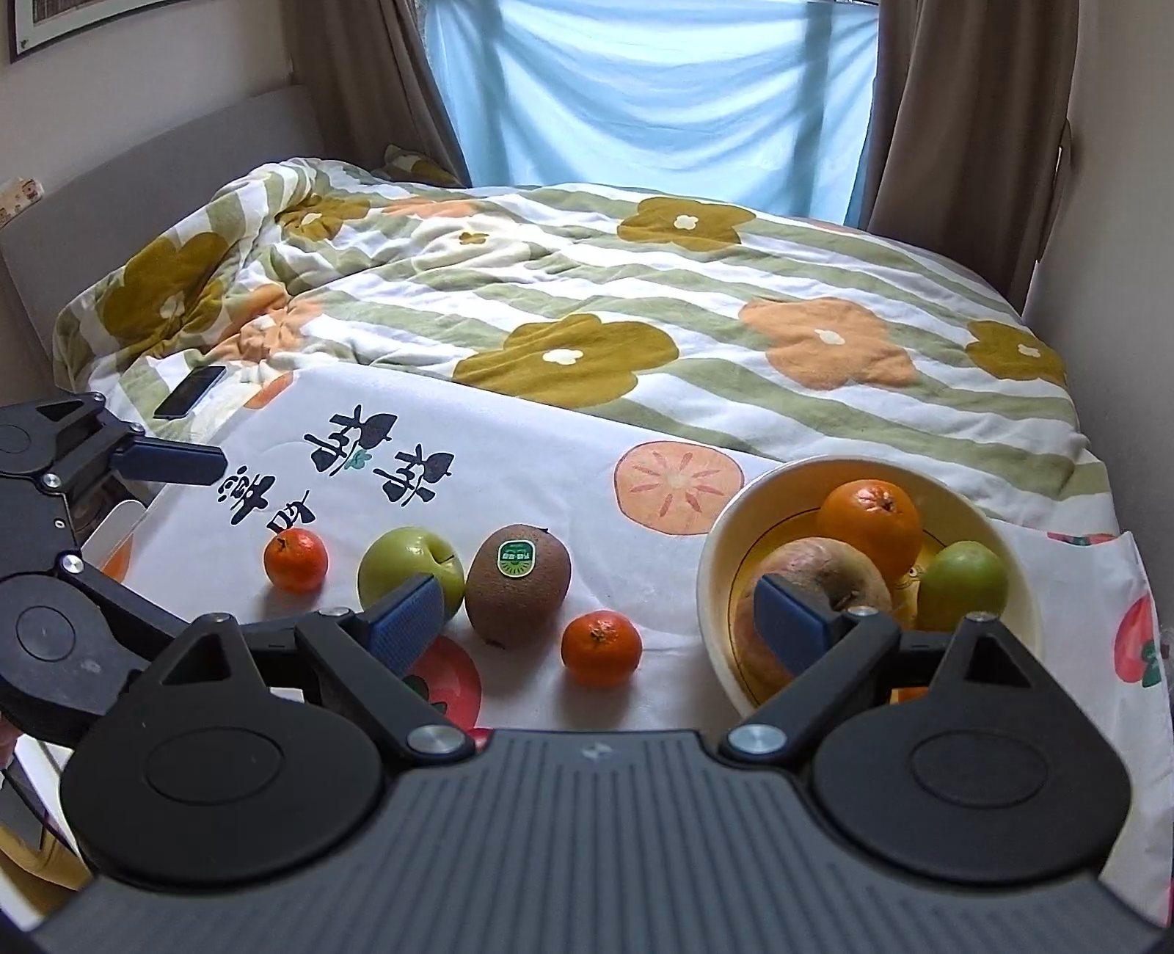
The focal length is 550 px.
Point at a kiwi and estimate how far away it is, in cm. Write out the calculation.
Position in the image: (519, 574)
Edges: (487, 642), (543, 529)
Apparent span = sqrt((543 - 487)^2 + (642 - 529)^2) = 126 px
Physical span: about 6.3 cm
Depth = focal length * physical span / apparent span = 550 * 6.3 / 126 = 27.5 cm
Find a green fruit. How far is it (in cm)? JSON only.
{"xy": [963, 581], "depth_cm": 22.3}
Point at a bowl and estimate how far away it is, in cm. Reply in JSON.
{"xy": [772, 511], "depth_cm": 29.7}
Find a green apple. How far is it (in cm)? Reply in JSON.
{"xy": [405, 551], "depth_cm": 24.4}
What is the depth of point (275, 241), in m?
0.980
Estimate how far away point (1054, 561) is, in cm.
27.4
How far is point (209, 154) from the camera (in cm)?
98.5
